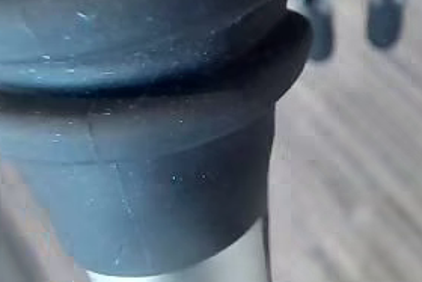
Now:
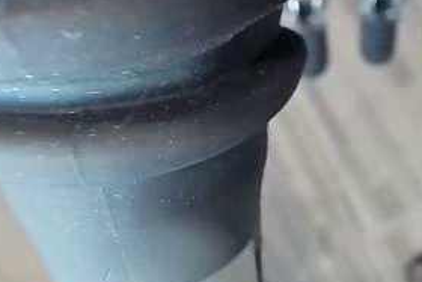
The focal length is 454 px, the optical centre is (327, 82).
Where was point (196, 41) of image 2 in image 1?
on the gripper
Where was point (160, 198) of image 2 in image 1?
on the gripper
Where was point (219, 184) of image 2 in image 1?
on the gripper
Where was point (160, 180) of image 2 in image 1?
on the gripper
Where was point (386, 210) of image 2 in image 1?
out of view
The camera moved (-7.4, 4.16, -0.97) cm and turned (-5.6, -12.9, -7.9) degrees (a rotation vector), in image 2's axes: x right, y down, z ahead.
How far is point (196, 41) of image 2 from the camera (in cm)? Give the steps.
Match in image 1: it moves with the camera, so can't triangulate
Estimated depth ≈ 5.6 cm
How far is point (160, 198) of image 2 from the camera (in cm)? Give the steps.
Match in image 1: it moves with the camera, so can't triangulate
Estimated depth ≈ 6.4 cm
